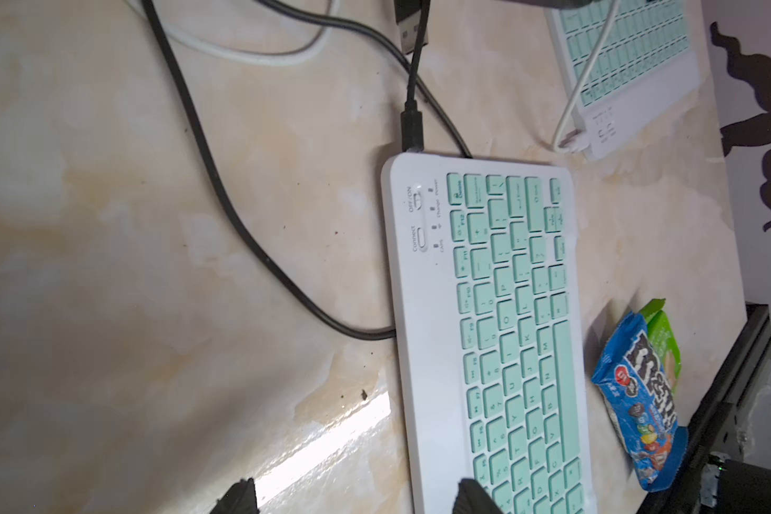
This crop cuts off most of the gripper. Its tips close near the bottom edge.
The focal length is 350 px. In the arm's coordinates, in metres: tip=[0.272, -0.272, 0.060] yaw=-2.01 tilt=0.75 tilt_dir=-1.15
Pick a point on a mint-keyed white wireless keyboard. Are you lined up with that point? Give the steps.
Mint-keyed white wireless keyboard: at (497, 355)
Where the gripper would land if lowered straight down: (288, 452)
Gap right in the image ≈ 0.117 m
Gap up in the image ≈ 0.030 m
Image right, in the arm's axes = (cos(yaw), sin(yaw)) = (cos(-2.01), sin(-2.01)) = (-0.425, -0.905)
Image up, in the arm's axes = (-sin(yaw), cos(yaw)) = (0.905, -0.425)
Move = gap right · image right + gap up · image up = 0.117 · (-0.425, -0.905) + 0.030 · (0.905, -0.425) = (-0.023, -0.119) m
Goal = tip + move = (0.272, -0.272) + (-0.023, -0.119) = (0.249, -0.391) m
Length of the move = √((-0.023)² + (-0.119)²) = 0.121 m
Lined up (within 0.02 m)? 0.121 ≥ 0.02, so no
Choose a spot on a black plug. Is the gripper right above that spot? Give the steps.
Black plug: at (413, 128)
Where the gripper would land if lowered straight down: (288, 452)
Gap right in the image ≈ 0.054 m
Gap up in the image ≈ 0.128 m
Image right, in the arm's axes = (cos(yaw), sin(yaw)) = (cos(-2.01), sin(-2.01)) = (-0.425, -0.905)
Image up, in the arm's axes = (-sin(yaw), cos(yaw)) = (0.905, -0.425)
Move = gap right · image right + gap up · image up = 0.054 · (-0.425, -0.905) + 0.128 · (0.905, -0.425) = (0.093, -0.103) m
Goal = tip + move = (0.272, -0.272) + (0.093, -0.103) = (0.365, -0.375) m
Length of the move = √(0.093² + (-0.103)²) = 0.139 m
Lined up (within 0.02 m)? 0.139 ≥ 0.02, so no
